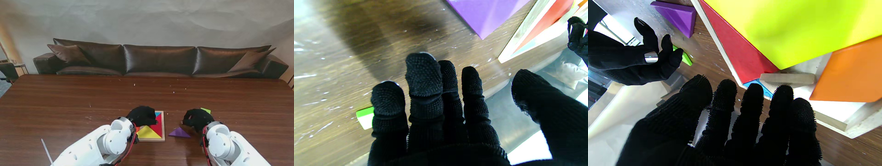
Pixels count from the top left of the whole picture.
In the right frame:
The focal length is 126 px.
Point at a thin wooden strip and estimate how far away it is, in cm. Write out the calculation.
Pixel: (787, 78)
Edge pixels: (760, 79), (815, 79)
Size in the image = 815 - 760 = 55 px
Actual size ≈ 5.3 cm
Depth = focal length * actual size / size in the image = 126 * 5.3 / 55 = 12.1 cm
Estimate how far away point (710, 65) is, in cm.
28.0
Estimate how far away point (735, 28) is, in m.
0.106
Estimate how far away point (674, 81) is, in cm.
77.5
